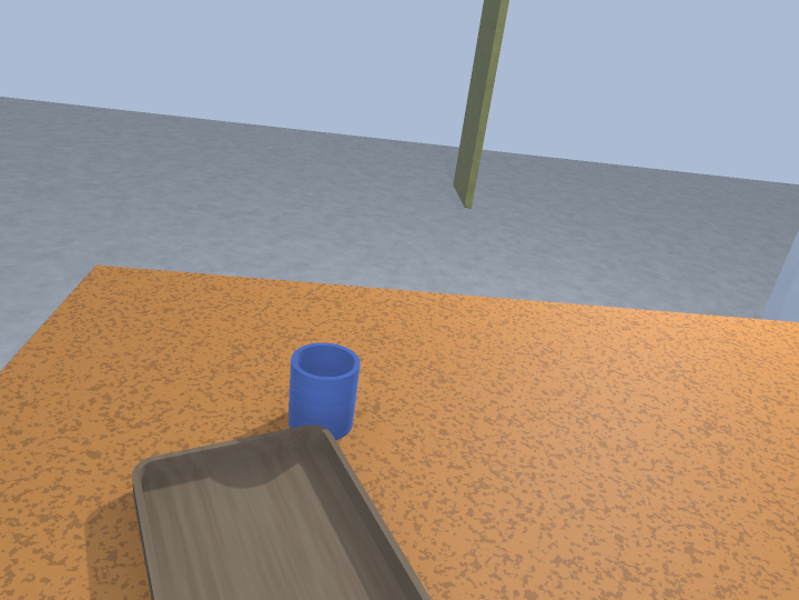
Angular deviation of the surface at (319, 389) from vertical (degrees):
0°
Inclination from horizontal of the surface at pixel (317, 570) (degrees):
0°
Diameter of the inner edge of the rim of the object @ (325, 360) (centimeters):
4.2 cm
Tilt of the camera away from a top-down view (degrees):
64°
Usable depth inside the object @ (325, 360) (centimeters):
5.2 cm
